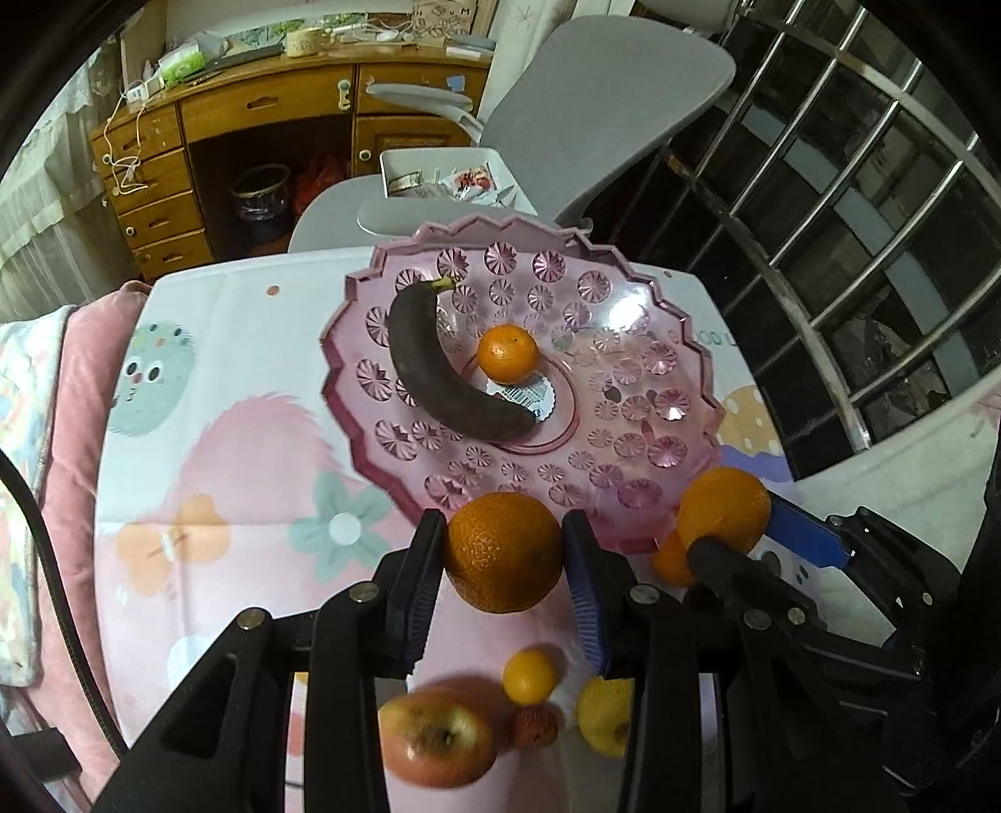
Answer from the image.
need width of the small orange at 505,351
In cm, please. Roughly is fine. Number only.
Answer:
4
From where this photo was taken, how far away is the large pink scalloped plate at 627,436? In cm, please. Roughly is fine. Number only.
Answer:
27
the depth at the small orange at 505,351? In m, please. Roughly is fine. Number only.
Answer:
0.26
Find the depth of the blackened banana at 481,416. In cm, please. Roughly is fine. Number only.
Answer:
25
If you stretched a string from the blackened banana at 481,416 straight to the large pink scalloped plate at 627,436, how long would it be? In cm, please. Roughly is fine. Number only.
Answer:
11
